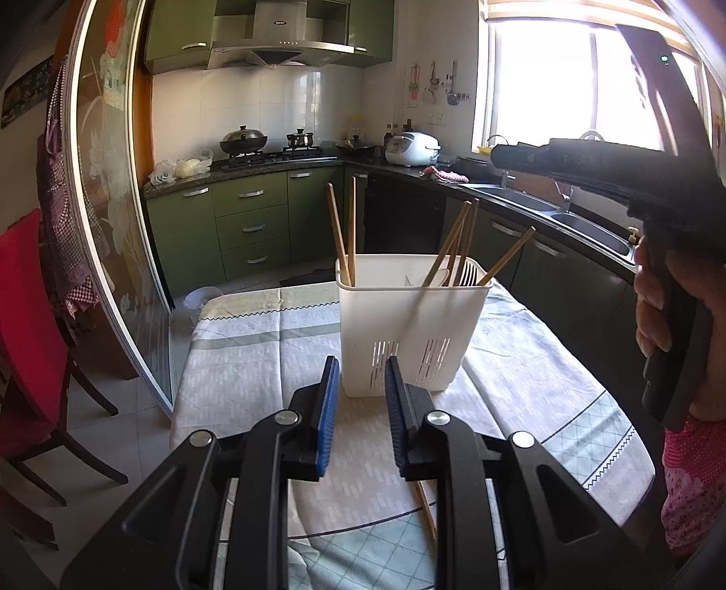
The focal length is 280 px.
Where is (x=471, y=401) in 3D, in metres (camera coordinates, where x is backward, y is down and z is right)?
(-0.315, 0.131, 0.139)

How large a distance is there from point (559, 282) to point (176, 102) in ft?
7.95

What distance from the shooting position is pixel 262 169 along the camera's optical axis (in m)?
1.46

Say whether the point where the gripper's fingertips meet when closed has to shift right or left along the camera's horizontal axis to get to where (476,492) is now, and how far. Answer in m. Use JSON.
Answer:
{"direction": "right", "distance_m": 0.027}

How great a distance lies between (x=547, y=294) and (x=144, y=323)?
1.57 m

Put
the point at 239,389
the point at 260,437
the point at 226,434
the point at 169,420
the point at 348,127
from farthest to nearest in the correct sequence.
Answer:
the point at 348,127
the point at 169,420
the point at 239,389
the point at 226,434
the point at 260,437

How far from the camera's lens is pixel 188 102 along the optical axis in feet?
4.37

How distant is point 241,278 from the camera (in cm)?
174.8

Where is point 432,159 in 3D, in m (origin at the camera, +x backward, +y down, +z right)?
(-1.469, -0.809, 0.424)

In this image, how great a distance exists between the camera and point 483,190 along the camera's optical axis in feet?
3.67

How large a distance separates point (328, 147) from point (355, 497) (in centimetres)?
230.6

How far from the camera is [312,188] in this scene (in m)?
1.69

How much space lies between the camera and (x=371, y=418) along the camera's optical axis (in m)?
0.30

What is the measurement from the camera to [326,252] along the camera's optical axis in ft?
6.64

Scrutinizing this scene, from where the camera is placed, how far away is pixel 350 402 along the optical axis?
31.5 cm

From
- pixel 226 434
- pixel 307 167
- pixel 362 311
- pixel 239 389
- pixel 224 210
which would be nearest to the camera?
pixel 362 311

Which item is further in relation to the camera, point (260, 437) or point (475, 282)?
point (475, 282)

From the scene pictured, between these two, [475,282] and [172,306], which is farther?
[172,306]

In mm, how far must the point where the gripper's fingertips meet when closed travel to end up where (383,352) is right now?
148

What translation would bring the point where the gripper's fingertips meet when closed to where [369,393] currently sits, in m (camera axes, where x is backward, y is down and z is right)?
(-0.185, 0.078, 0.011)

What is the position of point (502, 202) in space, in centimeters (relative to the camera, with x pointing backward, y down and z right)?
(-93.0, -36.5, 54.4)

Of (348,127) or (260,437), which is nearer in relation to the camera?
(260,437)

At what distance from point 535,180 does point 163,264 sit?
2.14 meters

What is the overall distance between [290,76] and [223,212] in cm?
124.5

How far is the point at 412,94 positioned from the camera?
1.65m

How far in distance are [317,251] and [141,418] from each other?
1.56 meters

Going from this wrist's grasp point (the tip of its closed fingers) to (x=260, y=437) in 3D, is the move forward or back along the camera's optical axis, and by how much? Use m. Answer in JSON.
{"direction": "back", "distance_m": 0.063}
